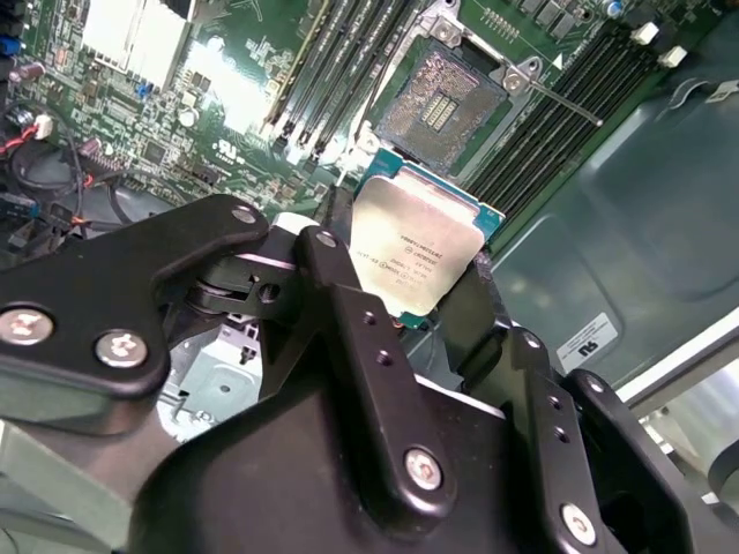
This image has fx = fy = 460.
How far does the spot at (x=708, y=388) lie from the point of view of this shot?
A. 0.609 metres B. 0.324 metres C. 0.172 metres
B
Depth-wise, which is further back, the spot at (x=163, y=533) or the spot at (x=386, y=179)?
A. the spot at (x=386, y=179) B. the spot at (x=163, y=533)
A
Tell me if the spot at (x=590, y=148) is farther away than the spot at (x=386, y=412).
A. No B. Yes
B
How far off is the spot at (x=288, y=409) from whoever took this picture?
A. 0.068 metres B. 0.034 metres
A
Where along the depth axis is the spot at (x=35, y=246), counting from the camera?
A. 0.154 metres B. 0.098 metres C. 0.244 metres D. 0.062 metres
C
